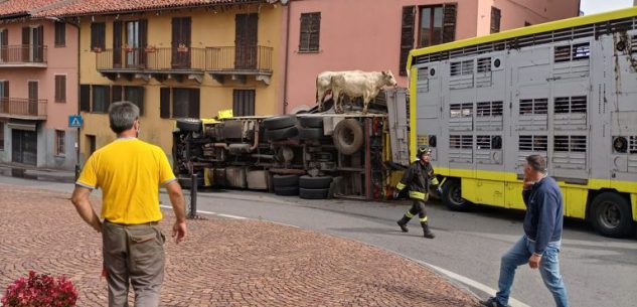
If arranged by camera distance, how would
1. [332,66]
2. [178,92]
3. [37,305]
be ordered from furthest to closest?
[178,92] → [332,66] → [37,305]

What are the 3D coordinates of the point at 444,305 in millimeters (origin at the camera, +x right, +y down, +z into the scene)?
(1259, 1521, 6590)

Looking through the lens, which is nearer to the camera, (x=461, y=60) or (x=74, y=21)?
(x=461, y=60)

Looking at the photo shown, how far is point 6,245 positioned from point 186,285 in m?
3.54

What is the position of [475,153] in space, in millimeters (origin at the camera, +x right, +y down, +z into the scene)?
(3412, 0, 14305)

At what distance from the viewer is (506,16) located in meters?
22.6

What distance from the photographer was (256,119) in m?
20.2

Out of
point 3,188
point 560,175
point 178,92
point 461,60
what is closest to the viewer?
point 560,175

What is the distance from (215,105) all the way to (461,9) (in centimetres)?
1195

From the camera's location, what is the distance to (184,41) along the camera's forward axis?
95.7ft

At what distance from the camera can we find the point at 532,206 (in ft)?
19.9

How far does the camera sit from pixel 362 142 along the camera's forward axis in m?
17.4

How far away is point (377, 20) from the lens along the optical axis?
914 inches

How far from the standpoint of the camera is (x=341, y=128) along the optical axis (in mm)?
17797

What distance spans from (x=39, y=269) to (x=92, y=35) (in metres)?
28.1

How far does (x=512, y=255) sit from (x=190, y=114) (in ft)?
80.3

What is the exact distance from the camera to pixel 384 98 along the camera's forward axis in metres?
18.9

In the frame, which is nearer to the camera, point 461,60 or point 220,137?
point 461,60

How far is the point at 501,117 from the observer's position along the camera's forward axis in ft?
44.7

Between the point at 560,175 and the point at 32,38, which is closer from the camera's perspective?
the point at 560,175

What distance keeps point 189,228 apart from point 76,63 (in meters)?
26.7

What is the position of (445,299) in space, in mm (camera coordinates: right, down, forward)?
(1316, 1515, 6832)

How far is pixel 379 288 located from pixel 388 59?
1671cm
